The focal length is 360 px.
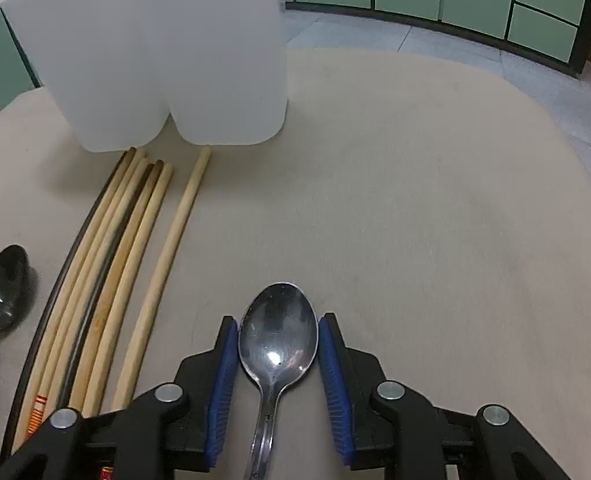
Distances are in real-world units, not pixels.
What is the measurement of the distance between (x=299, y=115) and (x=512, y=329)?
0.167m

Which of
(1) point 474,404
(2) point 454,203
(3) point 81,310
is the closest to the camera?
(1) point 474,404

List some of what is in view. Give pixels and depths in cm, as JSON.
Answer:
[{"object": "silver spoon", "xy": [279, 344], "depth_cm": 11.8}]

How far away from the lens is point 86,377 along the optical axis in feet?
0.380

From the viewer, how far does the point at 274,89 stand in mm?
174

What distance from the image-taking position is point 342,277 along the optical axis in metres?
0.141

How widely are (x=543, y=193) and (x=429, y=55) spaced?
147.5 cm

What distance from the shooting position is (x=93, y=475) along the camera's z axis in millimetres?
56

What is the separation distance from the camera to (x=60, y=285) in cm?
14.5

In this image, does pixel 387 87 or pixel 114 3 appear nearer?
pixel 114 3

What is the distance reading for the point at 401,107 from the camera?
21.0 cm

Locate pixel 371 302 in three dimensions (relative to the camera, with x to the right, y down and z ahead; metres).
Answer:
(0.030, 0.024, 0.134)

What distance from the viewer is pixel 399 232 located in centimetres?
15.3

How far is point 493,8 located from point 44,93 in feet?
6.146

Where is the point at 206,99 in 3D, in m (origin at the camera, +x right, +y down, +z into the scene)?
(-0.045, -0.072, 0.167)

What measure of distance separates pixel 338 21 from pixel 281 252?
186.0 centimetres

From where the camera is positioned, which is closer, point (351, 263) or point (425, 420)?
point (425, 420)

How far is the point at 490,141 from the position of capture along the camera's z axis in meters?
0.189
